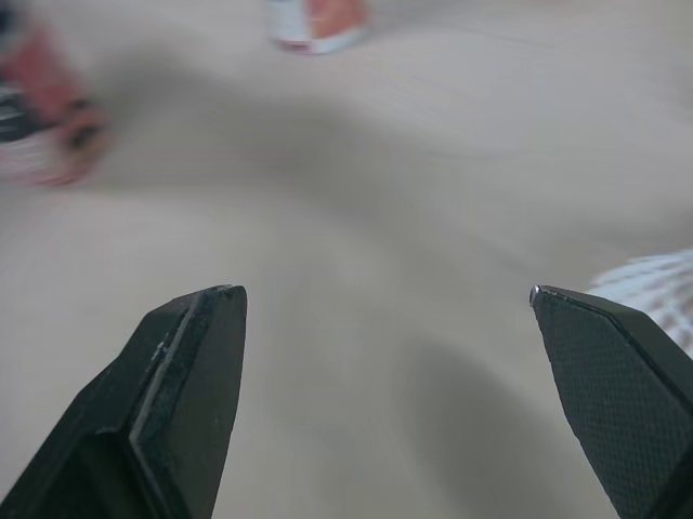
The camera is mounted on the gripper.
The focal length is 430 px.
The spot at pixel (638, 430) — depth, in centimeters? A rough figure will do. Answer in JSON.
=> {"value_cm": 7}
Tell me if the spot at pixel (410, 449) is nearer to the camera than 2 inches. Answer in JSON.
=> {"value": false}
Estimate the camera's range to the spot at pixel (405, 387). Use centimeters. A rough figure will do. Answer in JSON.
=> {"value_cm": 12}
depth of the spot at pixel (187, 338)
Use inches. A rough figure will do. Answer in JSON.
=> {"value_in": 3}
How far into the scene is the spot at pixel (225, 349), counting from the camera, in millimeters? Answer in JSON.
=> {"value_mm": 81}
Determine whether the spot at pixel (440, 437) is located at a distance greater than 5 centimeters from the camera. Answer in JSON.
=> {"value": true}
